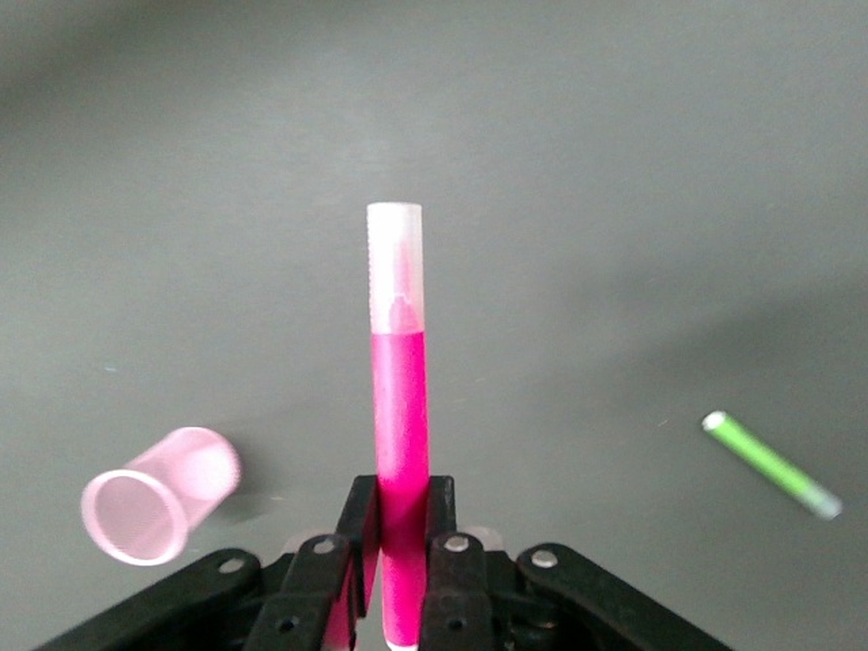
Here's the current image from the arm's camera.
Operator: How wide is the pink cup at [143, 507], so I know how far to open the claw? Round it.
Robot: 8 cm.
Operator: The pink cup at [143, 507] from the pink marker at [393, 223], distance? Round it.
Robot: 47 cm.
